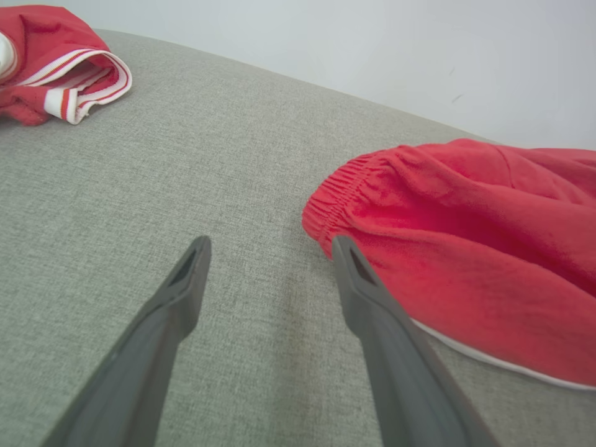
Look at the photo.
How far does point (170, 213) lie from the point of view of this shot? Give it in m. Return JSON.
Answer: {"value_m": 0.165}
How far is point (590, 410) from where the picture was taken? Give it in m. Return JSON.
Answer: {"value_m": 0.157}
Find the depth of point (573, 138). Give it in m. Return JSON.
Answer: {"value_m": 0.593}
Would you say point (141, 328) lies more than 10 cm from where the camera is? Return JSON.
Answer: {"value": false}
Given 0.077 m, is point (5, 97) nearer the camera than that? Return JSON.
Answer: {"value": false}
